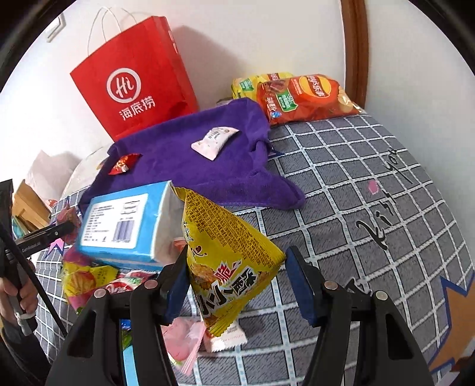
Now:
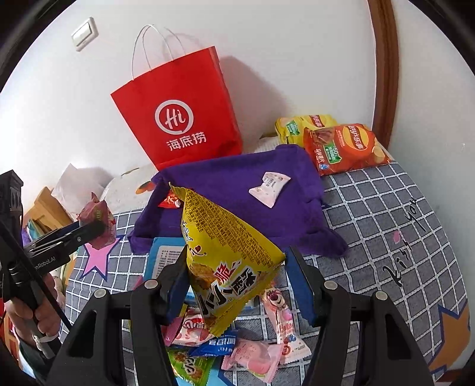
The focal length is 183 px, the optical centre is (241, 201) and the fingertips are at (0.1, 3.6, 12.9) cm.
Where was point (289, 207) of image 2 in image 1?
[232, 158]
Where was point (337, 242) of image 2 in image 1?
[289, 191]
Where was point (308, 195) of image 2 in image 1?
[252, 141]
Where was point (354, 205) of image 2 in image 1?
[314, 152]
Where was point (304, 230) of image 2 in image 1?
[246, 178]
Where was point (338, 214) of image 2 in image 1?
[293, 161]
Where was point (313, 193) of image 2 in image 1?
[257, 136]
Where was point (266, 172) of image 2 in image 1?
[213, 127]
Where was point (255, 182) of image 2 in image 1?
[199, 137]
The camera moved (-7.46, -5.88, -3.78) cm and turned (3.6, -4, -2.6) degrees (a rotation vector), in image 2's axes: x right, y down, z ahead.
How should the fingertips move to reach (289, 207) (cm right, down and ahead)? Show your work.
Match in image 1: (232, 158)
Lens distortion: small
With the camera's turn undone = (232, 158) rotated by (-3.6, 4, 2.6) degrees = (246, 170)
Disparity in x = 246 - 289 = -43 px
Pixels from centre = 246 - 241 = 5 px
Depth = (focal length * move right - pixels from centre * move ahead) / disparity = (183 * (-7.46) - 5 * (-3.78)) / (-43) = (-1365.18 - (-18.9)) / (-43) = -1346.28 / (-43) = 31.3 cm
Right of the camera ~ 8.4 cm
Down from the camera ~ 1.1 cm
From the fingertips = (right, down, depth) - fingertips = (8.4, 1.1, 31.3) - (0.1, 3.6, 12.9) = (8.3, -2.5, 18.4) cm
Between the fingers? no
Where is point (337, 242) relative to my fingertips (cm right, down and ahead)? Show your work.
Match in image 1: (289, 191)
Lens distortion: too large to triangulate
Depth ~ 23.4 cm
Right of the camera ~ 14.0 cm
Down from the camera ~ 5.9 cm
From the fingertips = (right, down, depth) - fingertips = (14.0, 5.9, 23.4) - (0.1, 3.6, 12.9) = (13.9, 2.3, 10.5) cm
Between the fingers? no
